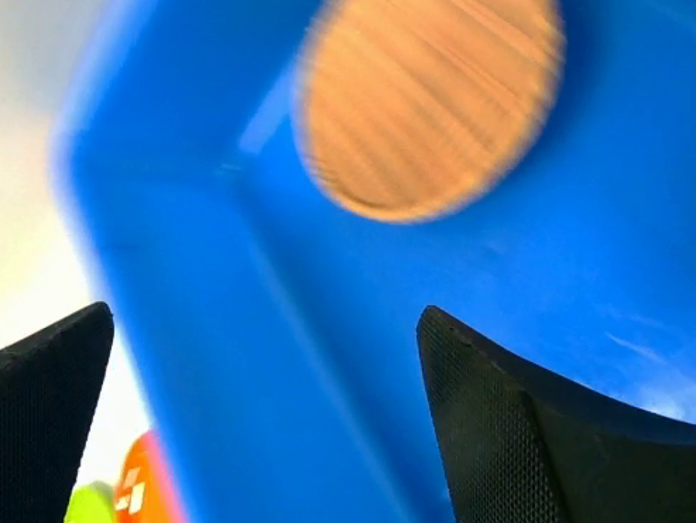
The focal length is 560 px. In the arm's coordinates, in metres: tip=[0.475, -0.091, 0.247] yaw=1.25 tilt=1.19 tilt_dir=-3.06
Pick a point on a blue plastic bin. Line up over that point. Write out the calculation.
Blue plastic bin: pixel (267, 304)
Going straight down, the gripper lands at: (562, 324)
Gap right in the picture ≈ -0.203 m
Gap up in the picture ≈ 0.017 m
Picture right, in the arm's axes = (cos(yaw), sin(yaw)) = (cos(1.25), sin(1.25)) = (0.315, 0.949)
Picture up, in the arm's axes = (-sin(yaw), cos(yaw)) = (-0.949, 0.315)
Move = gap right × picture right + gap up × picture up = -0.203 × (0.315, 0.949) + 0.017 × (-0.949, 0.315) = (-0.080, -0.187) m
New position = tip + move = (0.475, -0.091) + (-0.080, -0.187) = (0.395, -0.278) m
Distance to move = √((-0.080)² + (-0.187)²) = 0.203 m
Lined up to begin with (within 0.02 m)? 0.203 ≥ 0.02, so no
